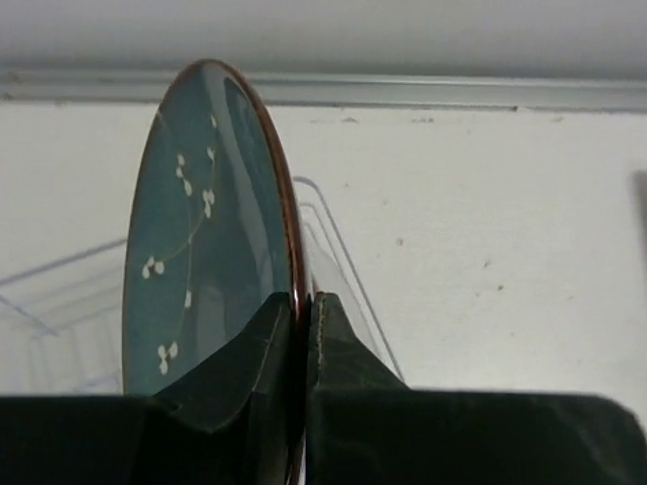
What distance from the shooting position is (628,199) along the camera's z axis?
56.0cm

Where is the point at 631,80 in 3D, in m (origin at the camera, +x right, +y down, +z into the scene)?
(0.368, -0.194, 0.638)

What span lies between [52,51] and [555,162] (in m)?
0.579

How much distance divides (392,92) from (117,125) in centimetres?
30.8

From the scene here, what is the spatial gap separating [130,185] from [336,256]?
0.227m

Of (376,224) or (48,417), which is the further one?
(376,224)

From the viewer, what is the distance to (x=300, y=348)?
0.408 ft

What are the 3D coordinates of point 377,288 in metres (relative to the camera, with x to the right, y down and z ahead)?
(0.052, 0.045, 0.520)

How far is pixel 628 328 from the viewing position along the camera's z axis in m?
0.510

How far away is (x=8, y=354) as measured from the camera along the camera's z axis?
49.1 centimetres

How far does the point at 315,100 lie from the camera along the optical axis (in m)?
0.601

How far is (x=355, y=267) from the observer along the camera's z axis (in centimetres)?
52.7

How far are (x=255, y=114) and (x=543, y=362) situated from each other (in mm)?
429

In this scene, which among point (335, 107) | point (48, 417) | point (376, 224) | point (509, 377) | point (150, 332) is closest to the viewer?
point (48, 417)

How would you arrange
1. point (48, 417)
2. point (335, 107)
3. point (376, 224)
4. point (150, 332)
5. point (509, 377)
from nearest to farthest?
point (48, 417) → point (150, 332) → point (509, 377) → point (376, 224) → point (335, 107)

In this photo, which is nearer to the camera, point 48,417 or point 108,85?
point 48,417

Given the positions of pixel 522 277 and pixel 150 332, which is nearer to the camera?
pixel 150 332

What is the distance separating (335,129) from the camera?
58.4cm

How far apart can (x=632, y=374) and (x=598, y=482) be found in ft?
1.798

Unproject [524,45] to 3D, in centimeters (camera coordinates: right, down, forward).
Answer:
(22.6, -22.1, 60.2)

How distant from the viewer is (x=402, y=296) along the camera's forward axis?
51.7cm

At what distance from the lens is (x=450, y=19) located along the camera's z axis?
56.9 centimetres

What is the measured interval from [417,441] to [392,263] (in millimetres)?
501
